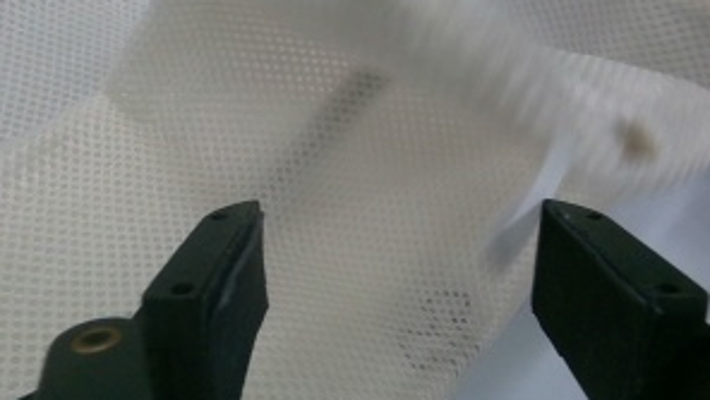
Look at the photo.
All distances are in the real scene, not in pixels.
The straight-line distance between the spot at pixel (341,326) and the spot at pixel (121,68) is 0.14 meters.
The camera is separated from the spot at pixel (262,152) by 0.20 meters.
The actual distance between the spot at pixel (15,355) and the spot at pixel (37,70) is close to 0.12 meters.
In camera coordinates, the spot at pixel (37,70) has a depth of 0.22 meters.
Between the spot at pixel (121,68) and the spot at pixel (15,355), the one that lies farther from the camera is the spot at pixel (121,68).
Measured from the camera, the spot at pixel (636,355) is 0.07 meters away.
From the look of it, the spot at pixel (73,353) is 0.06 meters from the camera.
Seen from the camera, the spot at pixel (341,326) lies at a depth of 0.19 meters.
